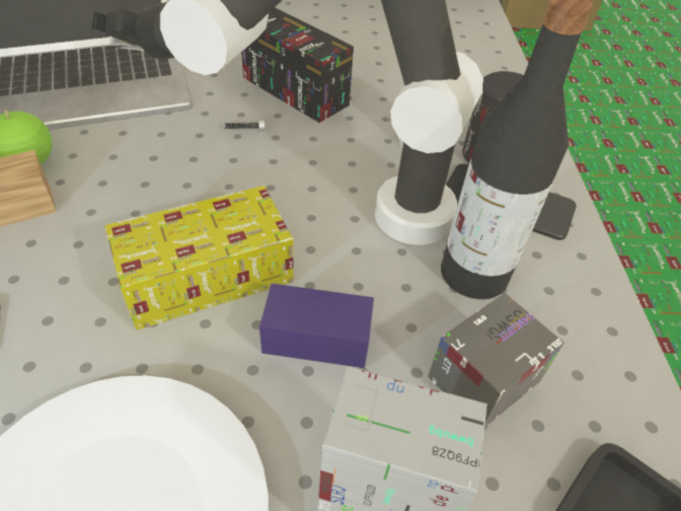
**Let me check the distance from the box at 201,256 to the spot at pixel 59,457. (Unit: cm) Reply in plain English.**
The distance separating the box at 201,256 and the spot at pixel 59,457 is roughly 20.8 cm.

**For this photo, is the bottle at 514,162 or the spot at pixel 338,47 closer to the camera? Reply in plain English.**
Looking at the bottle at 514,162 and the spot at pixel 338,47, what sits nearer the lens is the bottle at 514,162.

**Figure out whether the box at 201,256 or the laptop at 62,66 is nearer the camera. Reply in plain English.**
Of the laptop at 62,66 and the box at 201,256, the one in front from the camera's view is the box.

**farther from camera: the spot at pixel 59,457 or the spot at pixel 19,332? Reply in plain English.**
Comparing how far the spot at pixel 59,457 and the spot at pixel 19,332 are from the camera, the farther is the spot at pixel 19,332.

**camera distance: the spot at pixel 180,313 less than the spot at pixel 575,123?**
Yes

**Can you measure the laptop at 62,66 to the bottle at 514,162? (Unit: cm) Reply in plain English.**
The segment joining the laptop at 62,66 and the bottle at 514,162 has a length of 71.2 cm.

**How far is the spot at pixel 125,397 from where the picture was taken? (Unit: cm) Reply in plain English.**
The distance from the camera to the spot at pixel 125,397 is 49.5 cm.

